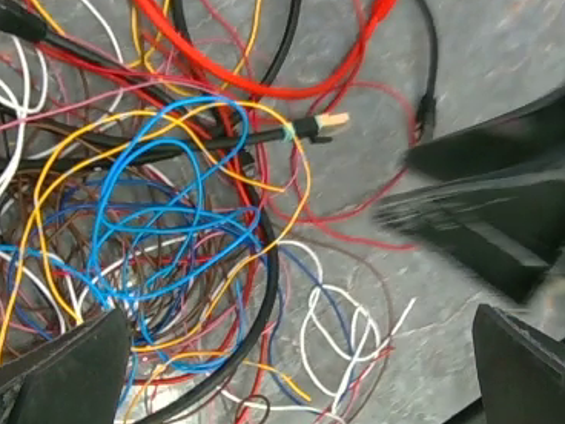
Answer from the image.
Looking at this photo, what's the depth of point <522, 232>? 9.8 inches
How far does point <386, 232> lie from the point of view of this shot? 15.9 inches
Which is the closer of the two, point <74, 346> or point <297, 235>? Point <74, 346>
For this image, determine the depth of point <234, 96>. 13.7 inches
Depth estimate for point <544, 33>, please. 20.5 inches
Please determine how far apart point <297, 235> and point <544, 33> are. 12.4 inches
Quick one: depth of point <413, 304>? 16.2 inches
Please compute the straight-line distance between point <522, 232> and point <234, 96>. 7.0 inches
